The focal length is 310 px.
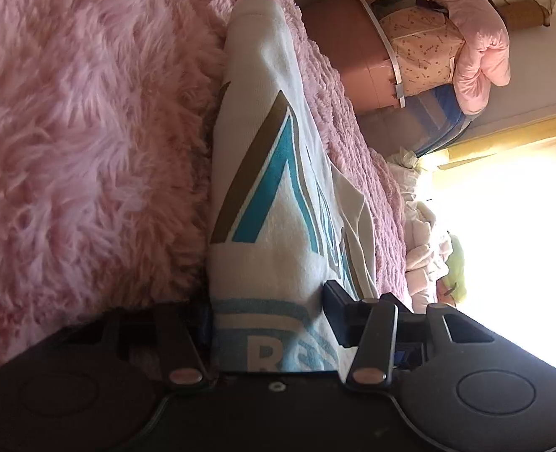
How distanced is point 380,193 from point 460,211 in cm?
81.5

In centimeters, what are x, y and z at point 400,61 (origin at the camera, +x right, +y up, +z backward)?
(50.4, 66.7, -108.9)

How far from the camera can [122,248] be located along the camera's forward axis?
8.6 centimetres

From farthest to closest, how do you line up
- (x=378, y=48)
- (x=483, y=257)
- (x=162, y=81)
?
(x=483, y=257) > (x=378, y=48) > (x=162, y=81)

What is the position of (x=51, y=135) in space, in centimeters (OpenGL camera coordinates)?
(-5.8, 2.2, -6.3)

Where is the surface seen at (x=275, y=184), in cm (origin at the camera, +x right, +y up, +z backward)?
(-0.1, 1.6, -12.2)

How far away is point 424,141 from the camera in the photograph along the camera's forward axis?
1.39 meters

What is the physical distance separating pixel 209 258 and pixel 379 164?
1.28 meters

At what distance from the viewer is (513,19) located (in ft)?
4.05

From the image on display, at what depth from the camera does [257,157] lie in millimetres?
121

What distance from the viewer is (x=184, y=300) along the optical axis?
10.6cm

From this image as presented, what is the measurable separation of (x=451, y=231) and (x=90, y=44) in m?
1.80

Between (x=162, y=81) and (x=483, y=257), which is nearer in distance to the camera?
(x=162, y=81)

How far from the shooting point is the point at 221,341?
9.5cm

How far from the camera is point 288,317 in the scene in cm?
10.1

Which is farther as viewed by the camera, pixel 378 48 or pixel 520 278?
pixel 520 278

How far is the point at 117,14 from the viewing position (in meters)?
0.08

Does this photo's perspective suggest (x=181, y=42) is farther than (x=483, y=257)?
No

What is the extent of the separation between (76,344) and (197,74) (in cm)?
12.5

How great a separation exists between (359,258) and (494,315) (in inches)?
73.10

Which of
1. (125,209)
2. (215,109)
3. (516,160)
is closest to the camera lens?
(125,209)

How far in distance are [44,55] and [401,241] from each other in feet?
4.30

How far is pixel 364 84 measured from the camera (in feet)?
3.97
